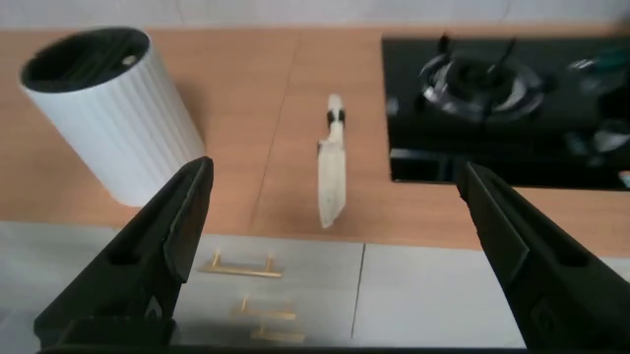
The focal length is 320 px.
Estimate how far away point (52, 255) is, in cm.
60.8
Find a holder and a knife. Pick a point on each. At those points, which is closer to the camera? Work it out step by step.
Holder: at (108, 112), depth ≈ 34.4 cm
Knife: at (331, 172), depth ≈ 48.1 cm
Depths: 34.4 < 48.1
Closer to the camera: holder
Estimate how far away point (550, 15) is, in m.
0.745
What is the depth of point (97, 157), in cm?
37.6
